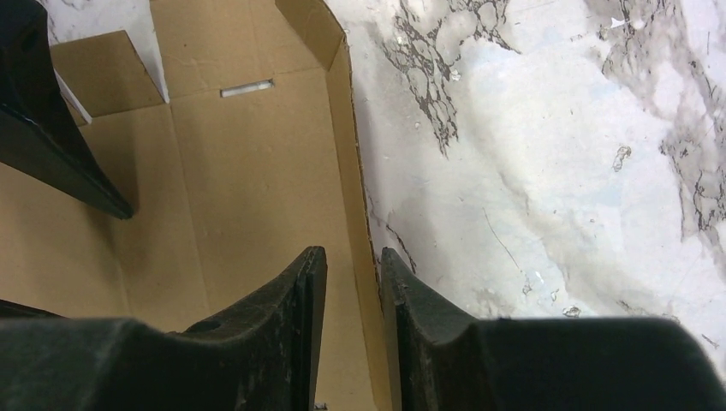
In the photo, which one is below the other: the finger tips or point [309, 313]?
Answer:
Point [309, 313] appears below the finger tips in the photo.
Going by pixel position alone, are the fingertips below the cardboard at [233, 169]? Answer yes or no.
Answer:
Yes.
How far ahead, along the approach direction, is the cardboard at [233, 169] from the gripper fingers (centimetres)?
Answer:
The forward offset of the cardboard at [233, 169] from the gripper's fingertips along the approach axis is 6.2 centimetres.
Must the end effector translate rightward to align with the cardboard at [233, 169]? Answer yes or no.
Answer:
no
